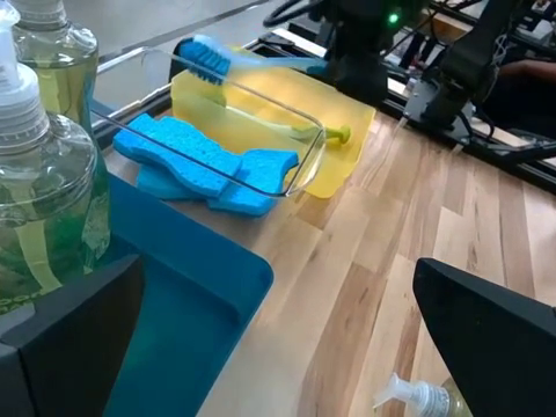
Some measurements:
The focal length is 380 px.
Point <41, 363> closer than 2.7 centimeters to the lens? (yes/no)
No.
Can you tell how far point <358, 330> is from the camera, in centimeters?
About 37.3 centimeters.
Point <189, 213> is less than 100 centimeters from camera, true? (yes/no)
Yes.
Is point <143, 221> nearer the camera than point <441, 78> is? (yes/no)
Yes.
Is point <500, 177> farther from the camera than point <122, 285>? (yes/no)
Yes.
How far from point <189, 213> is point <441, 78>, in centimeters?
About 52.5 centimeters.
